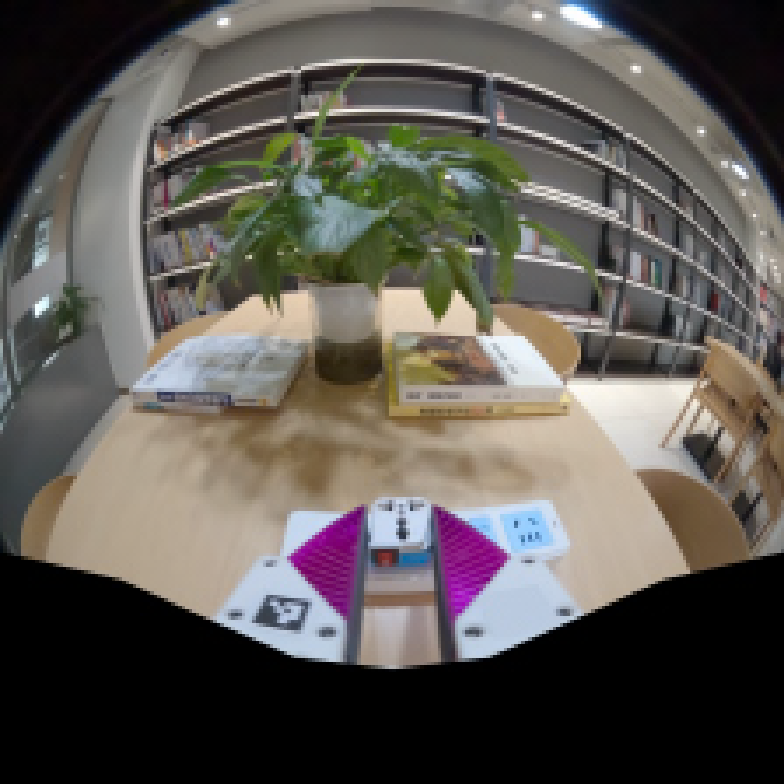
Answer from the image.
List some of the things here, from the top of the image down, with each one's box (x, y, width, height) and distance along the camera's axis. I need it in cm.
book: [518, 224, 21, 32]; 156.3 cm
wooden chair: [494, 304, 87, 78]; 70.5 cm
wooden chair: [147, 312, 77, 56]; 70.6 cm
book: [392, 332, 172, 70]; 36.1 cm
book: [130, 336, 178, 74]; 36.4 cm
book: [385, 346, 185, 74]; 33.3 cm
white power strip: [280, 500, 290, 95]; 18.1 cm

